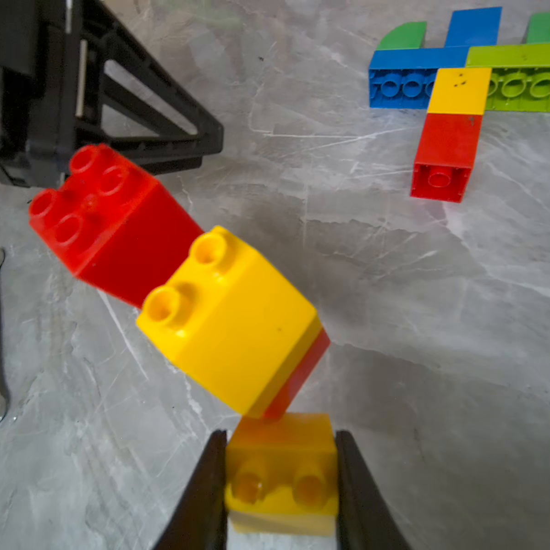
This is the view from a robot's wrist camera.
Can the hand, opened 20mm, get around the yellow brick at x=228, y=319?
no
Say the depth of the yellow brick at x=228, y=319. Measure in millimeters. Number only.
75
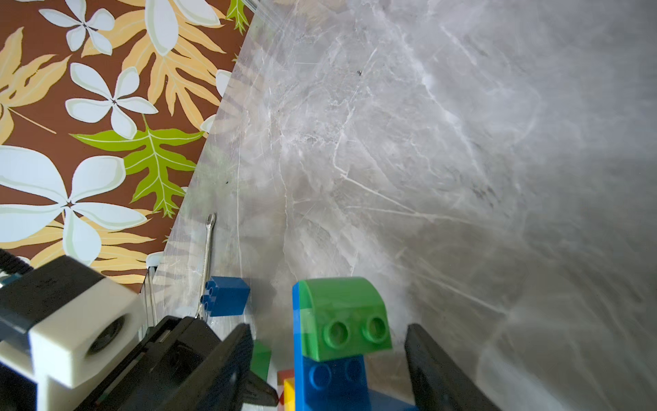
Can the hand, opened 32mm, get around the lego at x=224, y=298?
no
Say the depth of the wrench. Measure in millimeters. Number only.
415
